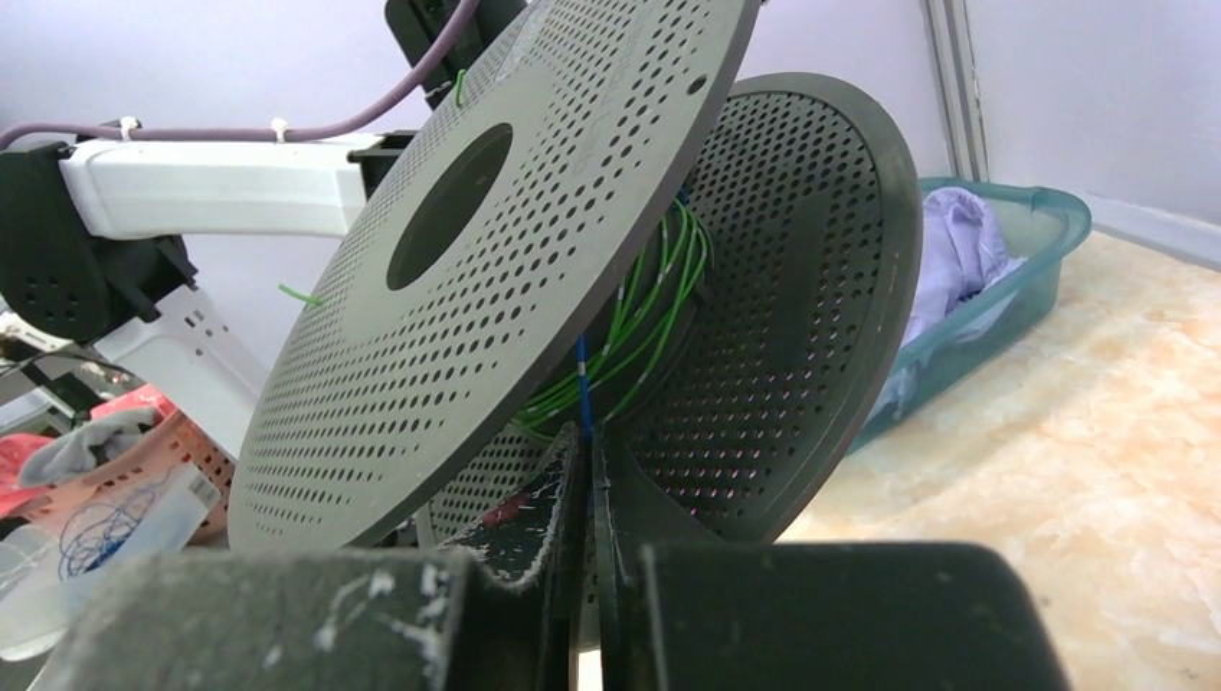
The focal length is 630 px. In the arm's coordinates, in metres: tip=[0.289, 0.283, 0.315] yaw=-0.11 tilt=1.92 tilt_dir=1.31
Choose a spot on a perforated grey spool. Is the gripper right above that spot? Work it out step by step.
Perforated grey spool: at (527, 187)
Going straight down, the gripper lands at: (594, 435)
Gap right in the picture ≈ 0.010 m (as if seen from straight overhead; perspective puts the point's pixel left of the landing spot)
Gap up in the picture ≈ 0.005 m
Picture right, in the arm's axes = (cos(yaw), sin(yaw)) = (cos(-0.11), sin(-0.11)) = (0.994, -0.110)
Picture up, in the arm's axes = (-sin(yaw), cos(yaw)) = (0.110, 0.994)
Move = gap right * picture right + gap up * picture up = 0.010 * (0.994, -0.110) + 0.005 * (0.110, 0.994) = (0.010, 0.004) m
Goal = tip + move = (0.289, 0.283) + (0.010, 0.004) = (0.299, 0.287) m
Distance to move = sqrt(0.010^2 + 0.004^2) = 0.011 m
Lined up (within 0.02 m)? 0.011 < 0.02, so yes
